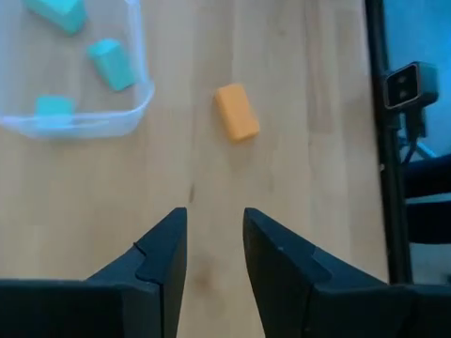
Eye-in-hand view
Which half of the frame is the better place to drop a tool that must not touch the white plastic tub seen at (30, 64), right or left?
right
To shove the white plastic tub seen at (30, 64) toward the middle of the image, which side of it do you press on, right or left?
left
